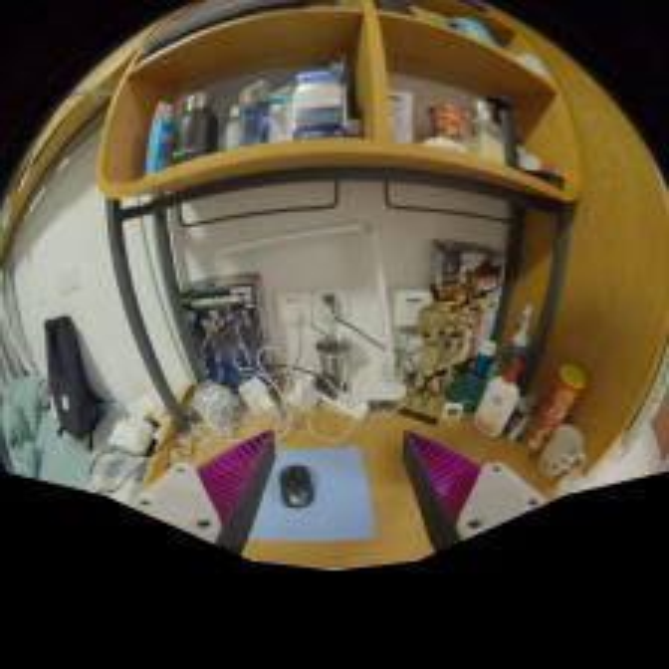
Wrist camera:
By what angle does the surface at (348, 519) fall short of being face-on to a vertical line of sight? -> 0°
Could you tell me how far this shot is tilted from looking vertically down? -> 59°
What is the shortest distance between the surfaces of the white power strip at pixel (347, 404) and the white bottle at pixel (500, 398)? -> 10 inches
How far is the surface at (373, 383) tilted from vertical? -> 87°
